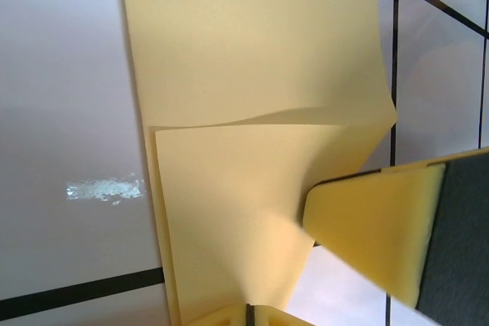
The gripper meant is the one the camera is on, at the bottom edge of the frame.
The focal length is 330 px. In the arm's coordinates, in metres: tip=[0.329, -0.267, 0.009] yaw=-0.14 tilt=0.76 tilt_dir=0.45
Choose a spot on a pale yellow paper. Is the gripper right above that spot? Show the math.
Pale yellow paper: pixel (284, 72)
Going straight down, the gripper lands at: (242, 318)
Gap right in the picture ≈ 0.015 m
Gap up in the picture ≈ 0.073 m
Picture right, in the arm's axes = (cos(yaw), sin(yaw)) = (cos(-0.14), sin(-0.14)) = (0.990, -0.140)
Picture up, in the arm's axes = (-sin(yaw), cos(yaw)) = (0.140, 0.990)
Move = gap right · picture right + gap up · picture up = 0.015 · (0.990, -0.140) + 0.073 · (0.140, 0.990) = (0.025, 0.070) m
Goal = tip + move = (0.329, -0.267) + (0.025, 0.070) = (0.354, -0.197) m
Distance to move = √(0.025² + 0.070²) = 0.074 m
Lined up (within 0.02 m)? 0.074 ≥ 0.02, so no
